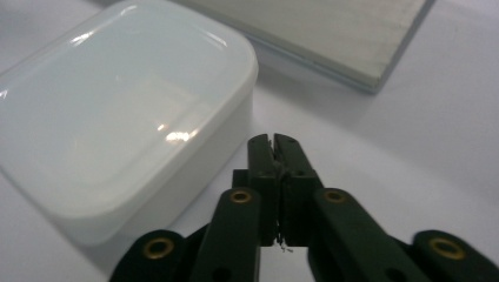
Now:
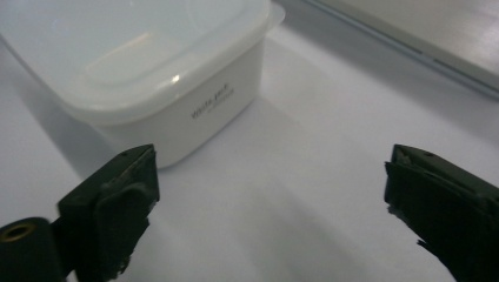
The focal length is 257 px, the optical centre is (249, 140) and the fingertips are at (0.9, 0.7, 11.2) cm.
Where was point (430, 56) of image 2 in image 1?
[310, 60]
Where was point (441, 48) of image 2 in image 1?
[323, 56]
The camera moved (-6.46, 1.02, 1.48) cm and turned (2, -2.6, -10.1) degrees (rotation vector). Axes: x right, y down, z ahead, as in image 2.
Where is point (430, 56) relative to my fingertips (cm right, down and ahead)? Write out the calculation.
In image 1: (310, 60)
Lens distortion: small
Corrected for the turn = (310, 60) rotated by (-2, 2.6, 10.1) degrees = (334, 82)
Shift in x = 334 - 430 = -96 px
Pixels from centre = 334 - 249 = 85 px
Depth = (focal length * move right - pixels from centre * move ahead) / shift = (257 * (-6.46) - 85 * 1.48) / (-96) = (-1660.22 - 125.8) / (-96) = -1786.02 / (-96) = 18.6 cm
Right of the camera: about 13.3 cm
Down from the camera: about -6.2 cm
From the fingertips = (right, down, depth) - fingertips = (13.3, -6.2, 18.6) - (0.9, 0.7, 11.2) = (12.4, -6.9, 7.4) cm
Between the fingers? no
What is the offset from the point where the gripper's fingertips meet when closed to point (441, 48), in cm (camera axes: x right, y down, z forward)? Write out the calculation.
In image 1: (323, 56)
Lens distortion: small
Corrected for the turn = (323, 56) rotated by (-2, 2.6, 10.1) degrees = (348, 80)
Shift in x = 348 - 441 = -93 px
Pixels from centre = 348 - 249 = 99 px
Depth = (focal length * move right - pixels from centre * move ahead) / shift = (257 * (-6.46) - 99 * 1.48) / (-93) = (-1660.22 - 146.52) / (-93) = -1806.74 / (-93) = 19.4 cm
Right of the camera: about 14.7 cm
Down from the camera: about -7.1 cm
From the fingertips = (right, down, depth) - fingertips = (14.7, -7.1, 19.4) - (0.9, 0.7, 11.2) = (13.8, -7.8, 8.2) cm
Between the fingers? no
